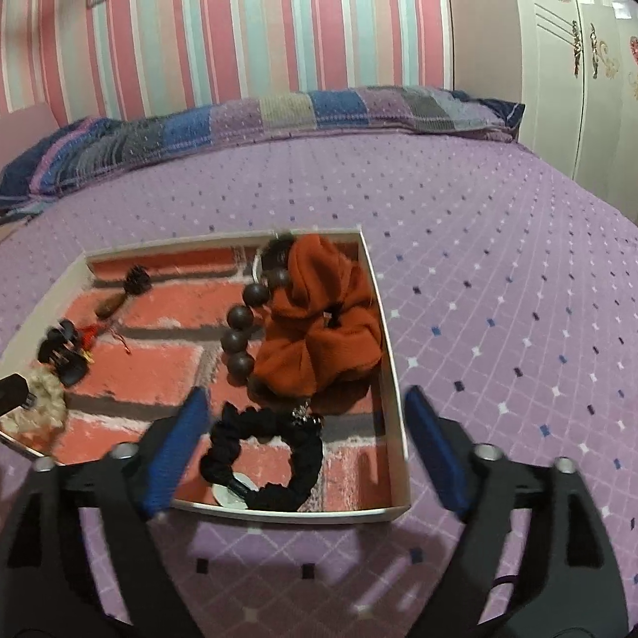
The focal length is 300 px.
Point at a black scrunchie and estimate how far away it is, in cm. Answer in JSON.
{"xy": [301, 435], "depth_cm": 15.8}
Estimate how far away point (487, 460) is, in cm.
6.2
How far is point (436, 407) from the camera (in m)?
0.17
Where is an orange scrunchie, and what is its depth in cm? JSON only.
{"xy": [304, 355], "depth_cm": 16.5}
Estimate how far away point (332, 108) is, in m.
0.80
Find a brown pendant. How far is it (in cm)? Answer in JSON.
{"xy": [110, 304], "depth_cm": 26.5}
